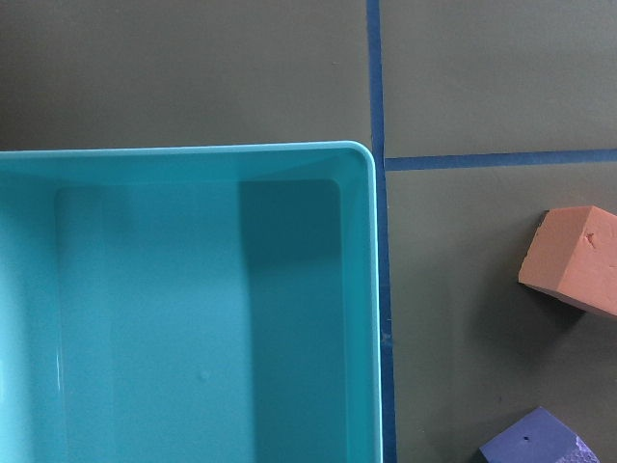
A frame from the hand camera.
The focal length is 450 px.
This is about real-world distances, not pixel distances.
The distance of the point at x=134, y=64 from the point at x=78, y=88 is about 4.7 centimetres.
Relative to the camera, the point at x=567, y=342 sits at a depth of 35.6 centimetres.
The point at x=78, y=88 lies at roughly 34.2 centimetres from the camera.
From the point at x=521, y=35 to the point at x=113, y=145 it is 32.7 centimetres.
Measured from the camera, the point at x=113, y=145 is 34.4 centimetres away.
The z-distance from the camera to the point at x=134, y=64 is 34.3 centimetres.
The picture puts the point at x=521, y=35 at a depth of 34.7 centimetres.
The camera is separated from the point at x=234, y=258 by 34.7 centimetres.
